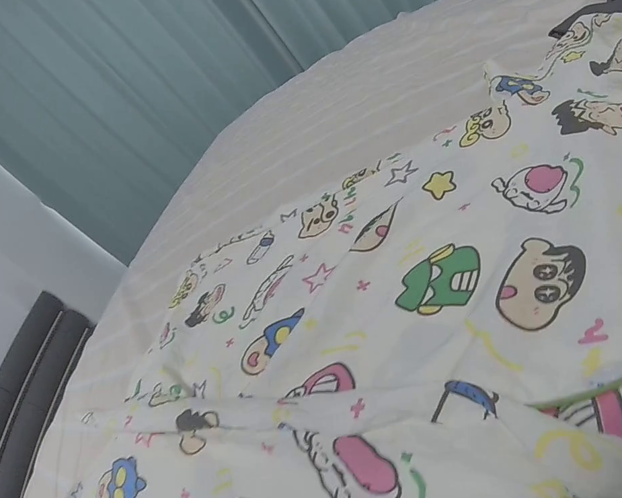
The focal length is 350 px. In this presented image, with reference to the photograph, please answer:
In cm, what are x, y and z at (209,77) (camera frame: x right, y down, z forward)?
(-44.8, -74.5, 149.3)

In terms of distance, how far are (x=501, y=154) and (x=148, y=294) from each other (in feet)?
1.679

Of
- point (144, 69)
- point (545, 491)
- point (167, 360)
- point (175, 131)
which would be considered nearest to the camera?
point (545, 491)

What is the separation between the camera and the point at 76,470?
32.7 cm

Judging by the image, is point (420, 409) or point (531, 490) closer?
point (531, 490)

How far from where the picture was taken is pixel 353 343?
18.2cm

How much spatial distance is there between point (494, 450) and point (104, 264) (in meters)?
2.573

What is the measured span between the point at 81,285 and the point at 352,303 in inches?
91.49

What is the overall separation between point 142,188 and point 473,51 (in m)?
1.942

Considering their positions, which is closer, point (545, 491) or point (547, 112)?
point (545, 491)

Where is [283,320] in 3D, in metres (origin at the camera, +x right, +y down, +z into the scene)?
(-0.020, 0.049, 0.239)

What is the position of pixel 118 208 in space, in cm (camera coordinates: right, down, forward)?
(-117.6, -28.2, 208.5)

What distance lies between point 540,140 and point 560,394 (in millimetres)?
169

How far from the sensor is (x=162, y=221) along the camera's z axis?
0.897 m

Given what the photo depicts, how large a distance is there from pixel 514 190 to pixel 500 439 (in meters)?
0.148

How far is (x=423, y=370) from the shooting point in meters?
0.137

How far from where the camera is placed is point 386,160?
0.979 ft

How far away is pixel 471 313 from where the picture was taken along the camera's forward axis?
0.143 metres

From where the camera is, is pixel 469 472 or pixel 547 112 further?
pixel 547 112

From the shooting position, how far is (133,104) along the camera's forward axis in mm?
1626

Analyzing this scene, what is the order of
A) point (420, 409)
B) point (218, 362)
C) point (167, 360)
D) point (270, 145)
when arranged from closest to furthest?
point (420, 409), point (218, 362), point (167, 360), point (270, 145)

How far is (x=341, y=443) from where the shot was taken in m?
0.126

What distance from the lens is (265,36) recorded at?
4.416ft
